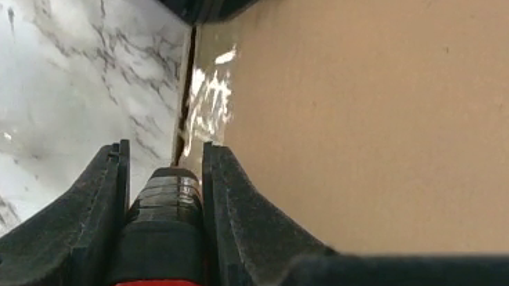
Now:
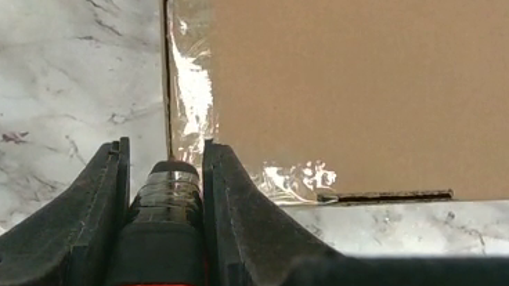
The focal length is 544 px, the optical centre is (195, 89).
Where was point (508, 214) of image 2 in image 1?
out of view
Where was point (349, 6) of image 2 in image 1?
[387, 203]
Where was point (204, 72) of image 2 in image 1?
hidden
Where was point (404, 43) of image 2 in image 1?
[439, 250]
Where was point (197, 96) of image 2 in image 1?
hidden
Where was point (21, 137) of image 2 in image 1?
hidden
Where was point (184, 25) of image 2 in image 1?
hidden
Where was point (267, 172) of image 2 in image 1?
out of view
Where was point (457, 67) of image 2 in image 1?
hidden
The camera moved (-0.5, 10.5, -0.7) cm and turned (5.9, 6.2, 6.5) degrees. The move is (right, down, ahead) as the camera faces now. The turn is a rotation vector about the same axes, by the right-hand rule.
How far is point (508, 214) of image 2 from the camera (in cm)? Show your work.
Same point in image 1: out of view, so can't triangulate
Estimated depth ≈ 29.6 cm
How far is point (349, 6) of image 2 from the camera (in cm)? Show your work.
Same point in image 1: (387, 203)
Lens distortion: small
Corrected for the turn = (387, 203) rotated by (-5.9, -6.2, -6.5) degrees = (342, 239)
Parallax in y = 239 - 6 = 233 px
Pixels from centre = 239 - 89 = 150 px
Depth = (focal length * move down - pixels from centre * move ahead) / parallax = (544 * 10.5 - 150 * (-0.7)) / 233 = (5712 - (-105)) / 233 = 5817 / 233 = 25.0 cm
